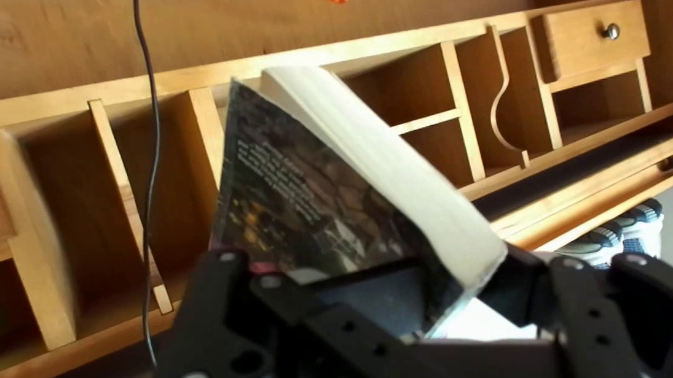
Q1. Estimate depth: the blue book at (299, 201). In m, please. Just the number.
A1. 0.168

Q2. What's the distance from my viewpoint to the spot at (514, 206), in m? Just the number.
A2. 0.488

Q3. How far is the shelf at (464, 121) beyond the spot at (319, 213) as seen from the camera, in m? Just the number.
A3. 0.326

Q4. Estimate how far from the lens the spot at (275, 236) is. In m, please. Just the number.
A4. 0.179

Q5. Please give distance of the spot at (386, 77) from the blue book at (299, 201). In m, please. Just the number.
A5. 0.433

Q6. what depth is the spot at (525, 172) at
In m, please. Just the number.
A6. 0.527

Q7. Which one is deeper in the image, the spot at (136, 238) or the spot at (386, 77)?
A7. spot at (386, 77)

